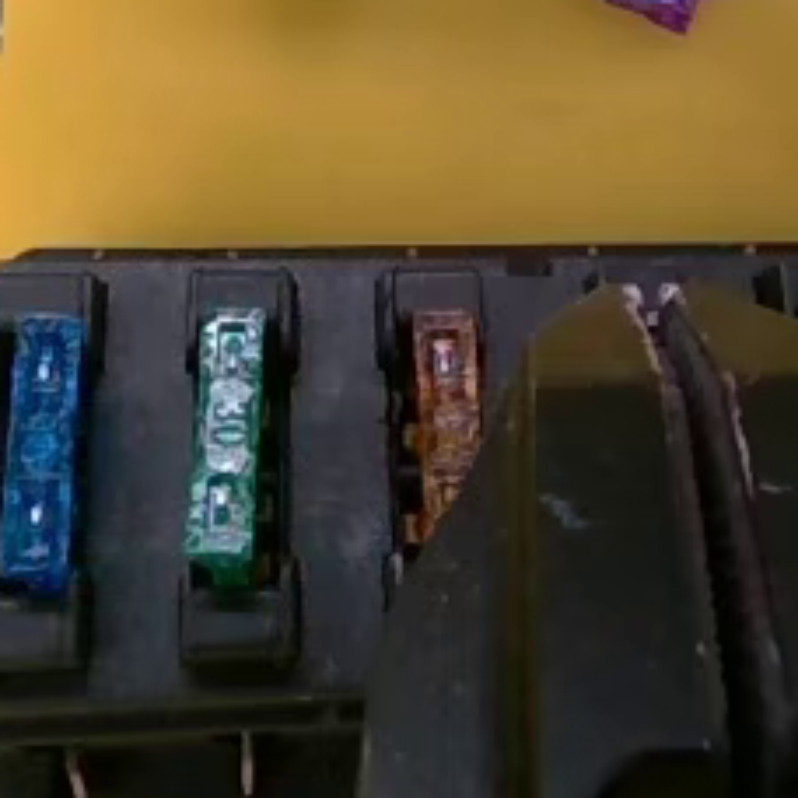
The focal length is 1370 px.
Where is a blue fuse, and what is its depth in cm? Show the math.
Pixel: (50, 341)
Edges: (28, 591), (53, 316)
Size in pixels = √((53 − 28)² + (591 − 316)²) = 276 px
Physical size ≈ 2.1 cm
Depth = focal length × physical size ÷ size in pixels = 1370 × 2.1 ÷ 276 = 10.4 cm
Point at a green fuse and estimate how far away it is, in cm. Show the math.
Pixel: (229, 404)
Edges: (222, 586), (228, 309)
Size in pixels = √((228 − 222)² + (586 − 309)²) = 277 px
Physical size ≈ 2.1 cm
Depth = focal length × physical size ÷ size in pixels = 1370 × 2.1 ÷ 277 = 10.4 cm
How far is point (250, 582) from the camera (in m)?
0.101
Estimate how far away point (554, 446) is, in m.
0.073
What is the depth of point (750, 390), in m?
0.077
